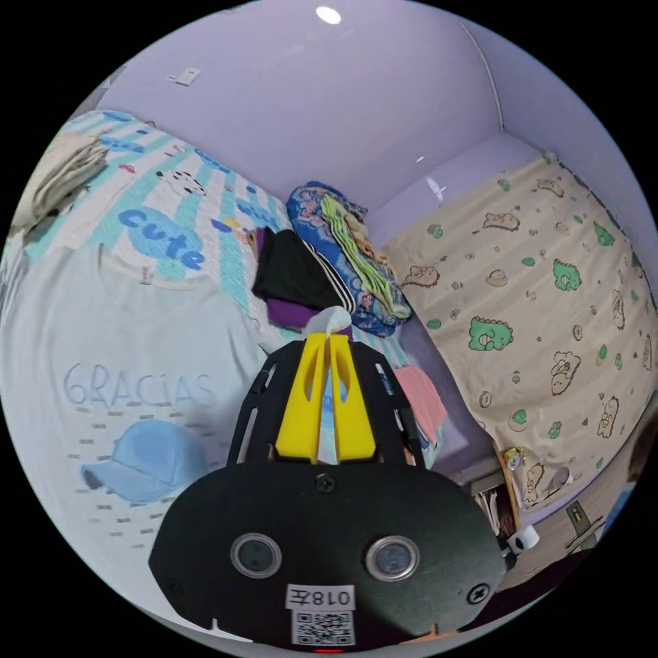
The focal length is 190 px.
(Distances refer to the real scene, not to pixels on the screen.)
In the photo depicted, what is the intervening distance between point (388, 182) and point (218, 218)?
152.1 centimetres

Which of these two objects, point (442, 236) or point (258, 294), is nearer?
point (258, 294)

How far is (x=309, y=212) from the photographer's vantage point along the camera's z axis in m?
1.066

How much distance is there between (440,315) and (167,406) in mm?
1260

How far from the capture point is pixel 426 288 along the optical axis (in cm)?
116.1

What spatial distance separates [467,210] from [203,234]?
5.295 ft

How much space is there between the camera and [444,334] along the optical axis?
3.365 feet

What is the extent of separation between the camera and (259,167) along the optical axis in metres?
0.928

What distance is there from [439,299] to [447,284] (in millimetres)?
119

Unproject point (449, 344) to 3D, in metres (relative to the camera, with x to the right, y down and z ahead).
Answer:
(0.702, 0.056, 1.013)

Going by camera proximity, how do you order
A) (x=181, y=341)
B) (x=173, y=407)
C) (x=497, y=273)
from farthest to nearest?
1. (x=497, y=273)
2. (x=181, y=341)
3. (x=173, y=407)

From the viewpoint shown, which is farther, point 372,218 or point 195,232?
point 372,218

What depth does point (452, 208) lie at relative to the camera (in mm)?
1096

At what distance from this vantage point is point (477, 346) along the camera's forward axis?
0.935m

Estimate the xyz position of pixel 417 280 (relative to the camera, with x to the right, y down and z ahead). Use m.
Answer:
(0.589, -0.371, 1.218)

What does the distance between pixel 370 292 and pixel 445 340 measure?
0.570m

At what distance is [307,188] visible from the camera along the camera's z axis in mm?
1142

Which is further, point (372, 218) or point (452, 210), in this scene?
point (372, 218)

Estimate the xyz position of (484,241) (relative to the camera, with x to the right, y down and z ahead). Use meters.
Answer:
(1.021, -0.618, 0.945)

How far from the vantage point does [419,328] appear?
4.103 feet

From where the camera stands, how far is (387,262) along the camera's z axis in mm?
1314

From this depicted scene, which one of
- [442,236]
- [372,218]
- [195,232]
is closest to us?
[195,232]

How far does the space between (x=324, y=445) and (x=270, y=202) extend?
1318 millimetres
